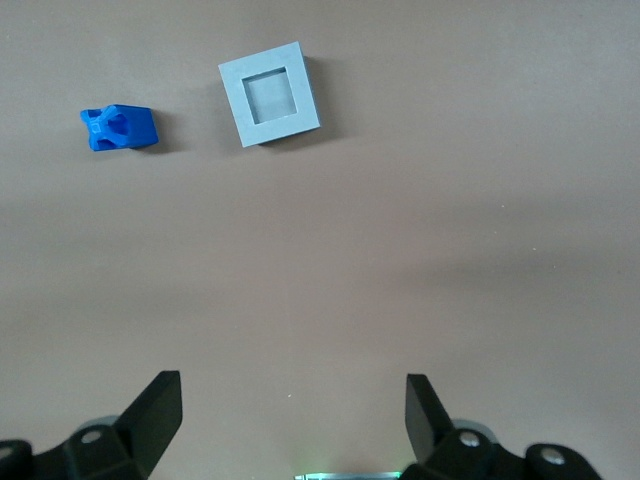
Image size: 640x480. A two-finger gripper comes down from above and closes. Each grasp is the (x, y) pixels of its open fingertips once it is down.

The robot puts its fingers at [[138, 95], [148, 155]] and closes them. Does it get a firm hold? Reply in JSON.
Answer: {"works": false, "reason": "misses"}

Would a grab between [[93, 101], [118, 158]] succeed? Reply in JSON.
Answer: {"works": true}

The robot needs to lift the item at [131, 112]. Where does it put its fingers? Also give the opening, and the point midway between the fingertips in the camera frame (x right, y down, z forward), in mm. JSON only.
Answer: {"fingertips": [[108, 98], [122, 158]], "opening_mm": 69, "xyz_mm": [-247, -133, 453]}

